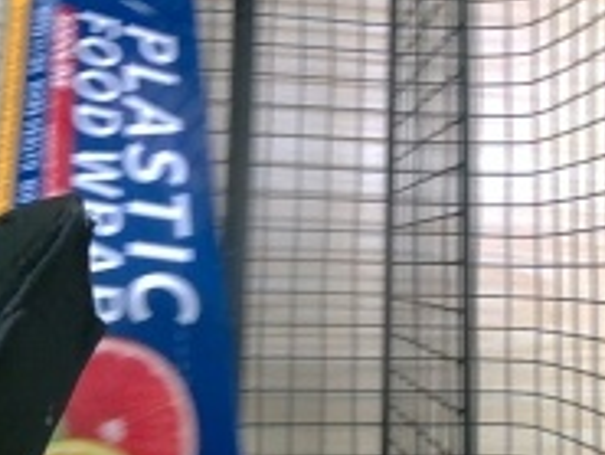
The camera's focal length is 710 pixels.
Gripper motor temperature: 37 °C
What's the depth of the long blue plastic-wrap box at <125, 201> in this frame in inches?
6.2 inches
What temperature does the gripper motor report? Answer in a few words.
37 °C
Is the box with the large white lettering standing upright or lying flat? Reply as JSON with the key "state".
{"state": "upright"}
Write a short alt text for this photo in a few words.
Blue food wrap box beside black wire mesh
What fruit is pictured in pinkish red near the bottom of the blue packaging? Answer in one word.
Grapefruit
